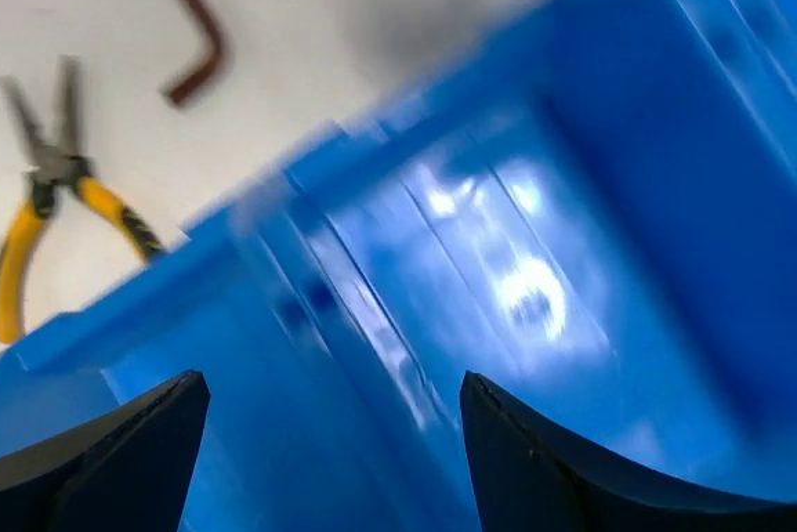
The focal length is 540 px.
Which way should the camera pan to bring the brown hex key at (206, 69) to the middle of the frame: left or right?
Answer: left
Poking the brown hex key at (206, 69) so it moves away from the image's vertical centre line: left or right side?
Answer: right
Suppose the image is a map with north at the top. Is the pliers at (58, 165) north of the brown hex key at (206, 69)?
Answer: no
If you covered the half of the photo that doesn't show the pliers at (58, 165), which half would stay visible, right or left?
Answer: left
A curtain is lowered over the photo from its top edge. Which of the brown hex key at (206, 69) or the pliers at (58, 165) gets covered first?
Answer: the brown hex key
